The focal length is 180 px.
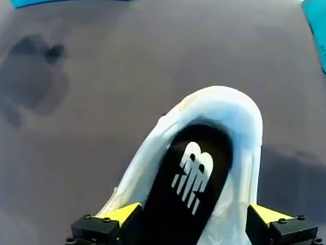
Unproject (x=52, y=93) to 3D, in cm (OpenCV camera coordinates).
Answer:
(-15.3, -4.3, 21.4)

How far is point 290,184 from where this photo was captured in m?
0.192

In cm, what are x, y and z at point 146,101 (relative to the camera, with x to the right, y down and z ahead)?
(-2.0, -2.5, 21.5)

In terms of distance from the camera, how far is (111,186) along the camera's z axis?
18.5 cm

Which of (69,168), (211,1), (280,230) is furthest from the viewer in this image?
(211,1)

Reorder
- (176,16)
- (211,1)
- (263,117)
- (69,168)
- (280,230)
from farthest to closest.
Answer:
(211,1) → (176,16) → (263,117) → (69,168) → (280,230)

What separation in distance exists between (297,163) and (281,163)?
33mm

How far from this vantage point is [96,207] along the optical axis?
177 mm

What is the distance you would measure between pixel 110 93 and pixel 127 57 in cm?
5.7

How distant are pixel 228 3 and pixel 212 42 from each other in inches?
5.37

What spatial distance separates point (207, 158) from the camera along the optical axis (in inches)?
5.76

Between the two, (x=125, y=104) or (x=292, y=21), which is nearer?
(x=125, y=104)

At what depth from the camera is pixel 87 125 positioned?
0.203 m

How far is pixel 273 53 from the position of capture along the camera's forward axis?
0.256 meters

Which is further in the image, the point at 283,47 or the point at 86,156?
the point at 283,47

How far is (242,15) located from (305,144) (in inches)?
10.26

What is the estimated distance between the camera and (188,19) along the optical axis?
262 millimetres

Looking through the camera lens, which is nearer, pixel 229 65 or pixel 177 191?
pixel 177 191

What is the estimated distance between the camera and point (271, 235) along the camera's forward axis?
5.8cm

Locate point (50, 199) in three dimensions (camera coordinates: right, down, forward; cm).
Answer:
(-14.3, 8.7, 17.5)

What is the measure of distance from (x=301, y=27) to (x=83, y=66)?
472 millimetres

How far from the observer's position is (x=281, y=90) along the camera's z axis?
0.768ft

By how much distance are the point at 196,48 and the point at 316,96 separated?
0.234 metres
